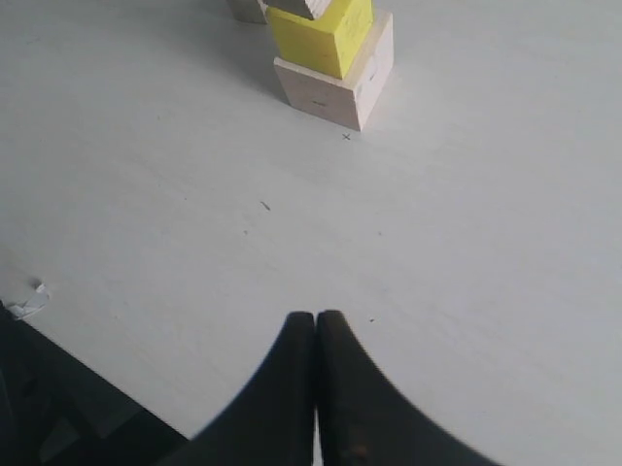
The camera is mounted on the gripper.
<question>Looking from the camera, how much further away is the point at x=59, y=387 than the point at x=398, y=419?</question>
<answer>around 49.1 centimeters</answer>
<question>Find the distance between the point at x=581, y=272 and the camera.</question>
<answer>around 40.3 centimeters</answer>
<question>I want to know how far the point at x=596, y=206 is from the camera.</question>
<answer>around 41.5 centimeters</answer>
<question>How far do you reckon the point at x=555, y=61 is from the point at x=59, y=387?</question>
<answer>around 63.6 centimeters</answer>
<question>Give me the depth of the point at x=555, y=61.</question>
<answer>around 45.9 centimeters</answer>
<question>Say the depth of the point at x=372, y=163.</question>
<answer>around 46.7 centimeters</answer>
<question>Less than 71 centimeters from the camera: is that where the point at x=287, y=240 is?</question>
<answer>yes</answer>
